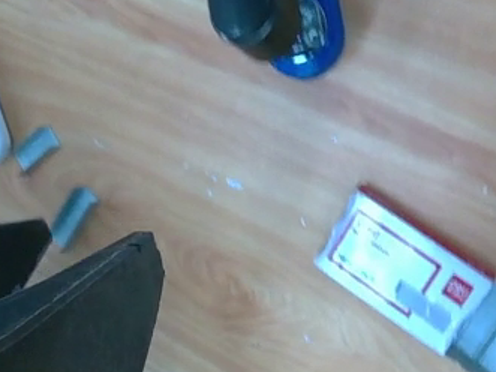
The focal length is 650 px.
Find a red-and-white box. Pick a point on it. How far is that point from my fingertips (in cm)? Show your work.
Where the fingertips would meet: pixel (316, 250), depth ≈ 14.9 cm
Red-and-white box: pixel (382, 257), depth ≈ 26.9 cm
Forward = object depth - fingertip depth = 26.9 - 14.9 = 12.0 cm
Right of the fingertips ≈ 2.3 cm
Down from the fingertips ≈ 1.7 cm
Straight-line distance = √(forward² + right² + down²) = √(12.0² + 2.3² + 1.7²) = 12.3 cm
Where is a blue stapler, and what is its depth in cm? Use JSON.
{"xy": [276, 17], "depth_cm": 22.7}
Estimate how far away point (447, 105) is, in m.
0.266
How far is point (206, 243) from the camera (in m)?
0.310
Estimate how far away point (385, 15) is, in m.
0.272
